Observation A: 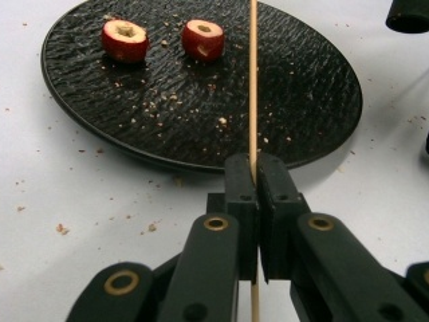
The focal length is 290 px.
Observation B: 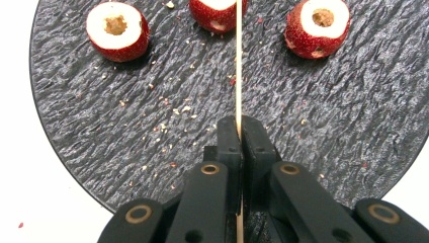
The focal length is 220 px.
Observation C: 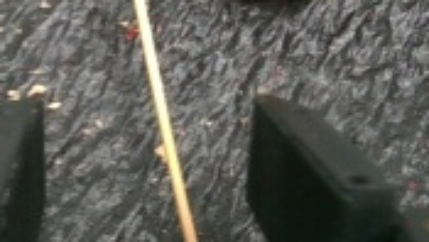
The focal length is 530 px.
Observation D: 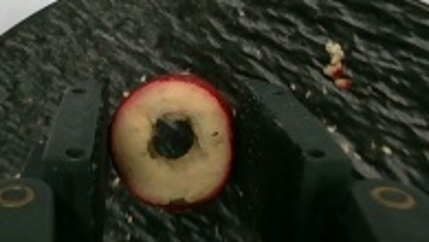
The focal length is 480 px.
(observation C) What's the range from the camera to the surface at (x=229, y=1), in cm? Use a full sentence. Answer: Along the camera's viewing axis, the surface at (x=229, y=1) is 15.0 centimeters out.
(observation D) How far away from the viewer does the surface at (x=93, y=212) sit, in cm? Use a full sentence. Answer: The surface at (x=93, y=212) sits 7.4 centimeters from the camera.
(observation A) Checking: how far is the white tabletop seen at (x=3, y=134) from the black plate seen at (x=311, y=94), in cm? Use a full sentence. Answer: The Euclidean distance from the white tabletop seen at (x=3, y=134) to the black plate seen at (x=311, y=94) measures 18.9 centimeters.
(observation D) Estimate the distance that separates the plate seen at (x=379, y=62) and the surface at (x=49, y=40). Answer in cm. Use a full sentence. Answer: Between the plate seen at (x=379, y=62) and the surface at (x=49, y=40), the distance is 9.1 centimeters.
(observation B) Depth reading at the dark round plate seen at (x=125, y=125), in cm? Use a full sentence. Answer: The depth of the dark round plate seen at (x=125, y=125) is 11.3 centimeters.
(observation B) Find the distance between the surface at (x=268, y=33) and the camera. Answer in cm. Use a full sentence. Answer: The surface at (x=268, y=33) has a depth from the camera of 12.7 centimeters.
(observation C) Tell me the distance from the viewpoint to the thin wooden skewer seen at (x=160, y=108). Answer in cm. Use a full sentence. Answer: The distance from the camera to the thin wooden skewer seen at (x=160, y=108) is 12.5 centimeters.
